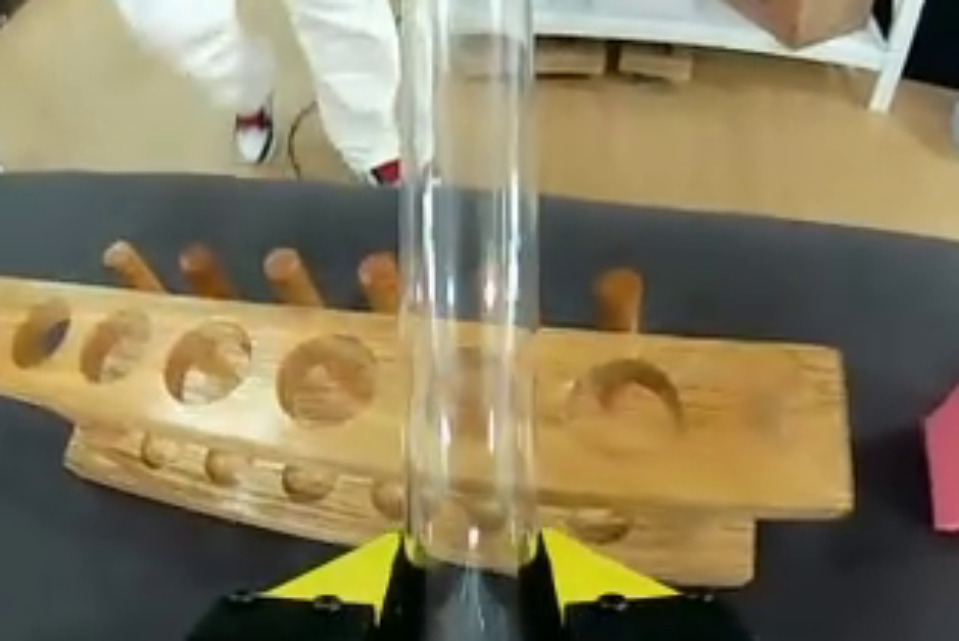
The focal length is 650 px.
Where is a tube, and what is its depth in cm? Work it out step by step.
Location: (464, 35)
Edges: (405, 437), (531, 437)
Apparent size = 531 - 405 = 126 px
Actual size ≈ 2.0 cm
Depth = focal length · actual size / apparent size = 650 · 2.0 / 126 = 10.3 cm
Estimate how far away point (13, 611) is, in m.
0.179
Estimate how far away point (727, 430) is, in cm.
11.3
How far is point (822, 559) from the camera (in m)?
0.173
